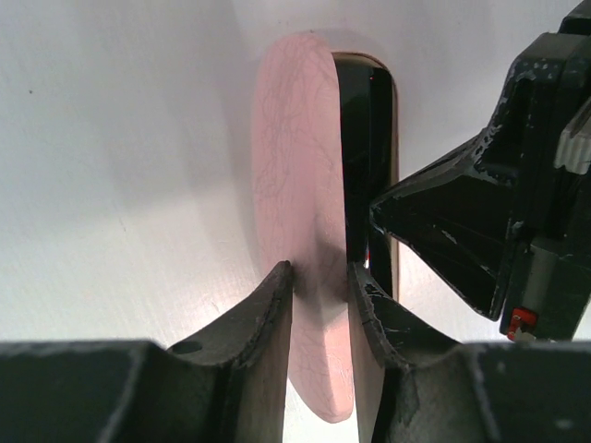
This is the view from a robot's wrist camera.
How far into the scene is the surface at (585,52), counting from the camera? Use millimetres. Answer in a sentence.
Measured from the camera, the surface at (585,52) is 85 millimetres away.
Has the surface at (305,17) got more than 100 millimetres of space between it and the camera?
yes
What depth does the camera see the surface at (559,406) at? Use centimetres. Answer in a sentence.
Measured from the camera, the surface at (559,406) is 3 centimetres away.
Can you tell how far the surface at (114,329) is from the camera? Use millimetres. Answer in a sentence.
The z-distance from the camera to the surface at (114,329) is 217 millimetres.
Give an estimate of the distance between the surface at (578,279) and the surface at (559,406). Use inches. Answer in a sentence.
The distance from the surface at (578,279) to the surface at (559,406) is 4 inches.
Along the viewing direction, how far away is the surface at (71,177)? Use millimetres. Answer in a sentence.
The estimated depth of the surface at (71,177) from the camera is 196 millimetres.
